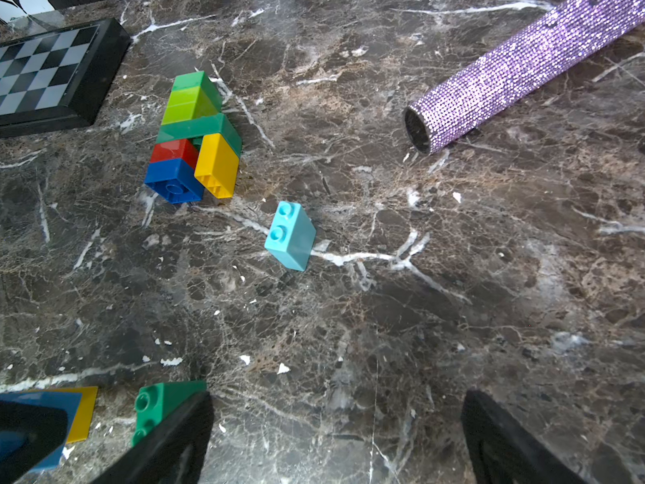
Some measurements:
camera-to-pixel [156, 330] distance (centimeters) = 21
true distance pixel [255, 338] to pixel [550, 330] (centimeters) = 18
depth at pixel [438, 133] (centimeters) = 19
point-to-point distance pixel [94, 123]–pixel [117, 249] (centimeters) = 18
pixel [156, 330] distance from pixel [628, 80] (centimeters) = 40
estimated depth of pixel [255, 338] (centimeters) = 19
